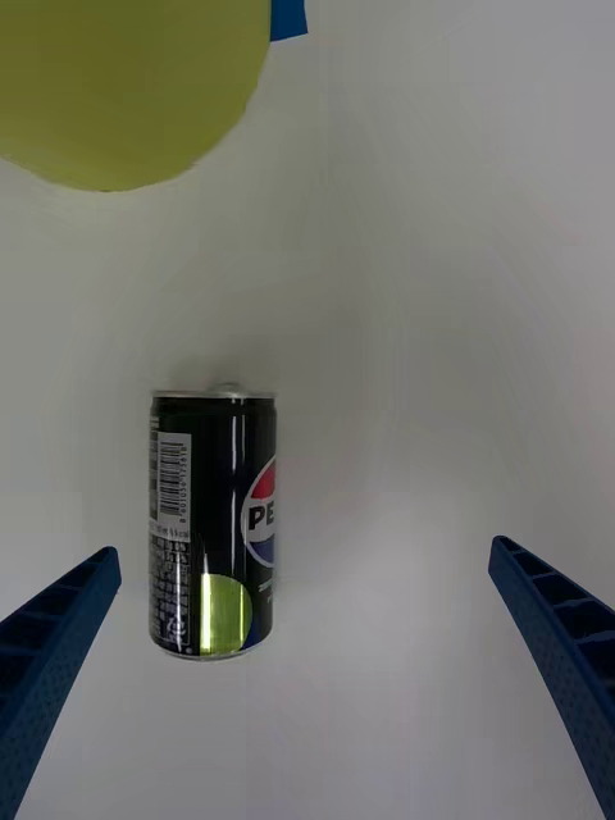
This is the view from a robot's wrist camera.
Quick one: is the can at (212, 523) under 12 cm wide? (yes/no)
yes
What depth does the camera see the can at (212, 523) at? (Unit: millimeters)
189 mm, roughly.
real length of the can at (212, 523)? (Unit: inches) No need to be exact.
That's around 4 in.
